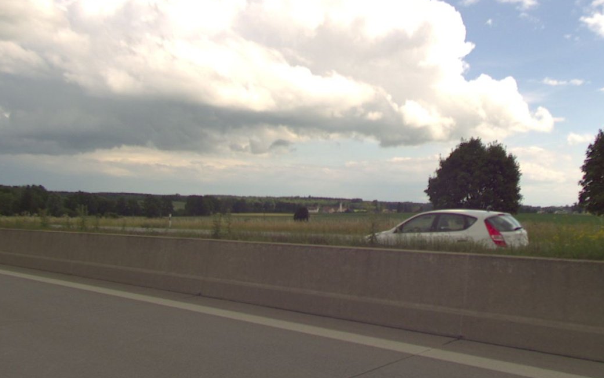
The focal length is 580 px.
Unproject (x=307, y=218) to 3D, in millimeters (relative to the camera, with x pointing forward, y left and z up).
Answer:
(40770, -469, -2036)

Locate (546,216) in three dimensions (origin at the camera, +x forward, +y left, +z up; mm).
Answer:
(10722, -4701, -515)

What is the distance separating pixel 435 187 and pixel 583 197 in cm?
994

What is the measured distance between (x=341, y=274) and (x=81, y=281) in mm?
6877

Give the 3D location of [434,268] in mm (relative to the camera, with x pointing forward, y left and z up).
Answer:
(6618, -1551, -898)

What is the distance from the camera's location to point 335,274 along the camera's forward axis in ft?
25.3

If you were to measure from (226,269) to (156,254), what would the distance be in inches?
83.0

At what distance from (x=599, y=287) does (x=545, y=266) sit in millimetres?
554

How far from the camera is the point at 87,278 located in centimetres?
1253

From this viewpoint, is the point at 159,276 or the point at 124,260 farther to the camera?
the point at 124,260

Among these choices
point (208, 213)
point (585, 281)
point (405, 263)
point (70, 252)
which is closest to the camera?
point (585, 281)

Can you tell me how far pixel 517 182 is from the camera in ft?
133

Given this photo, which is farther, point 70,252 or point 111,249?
point 70,252

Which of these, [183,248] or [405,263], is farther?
[183,248]

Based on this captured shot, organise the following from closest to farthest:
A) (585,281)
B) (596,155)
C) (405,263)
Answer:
(585,281) → (405,263) → (596,155)

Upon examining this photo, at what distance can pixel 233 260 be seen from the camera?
30.5ft

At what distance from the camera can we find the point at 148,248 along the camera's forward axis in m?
11.2

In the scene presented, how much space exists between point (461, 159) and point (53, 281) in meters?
33.0

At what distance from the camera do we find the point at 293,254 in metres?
8.37

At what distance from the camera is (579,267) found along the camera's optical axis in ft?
17.9

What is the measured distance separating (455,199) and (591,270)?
35.3 metres

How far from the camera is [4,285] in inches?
473

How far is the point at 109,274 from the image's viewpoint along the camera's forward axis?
1193 centimetres
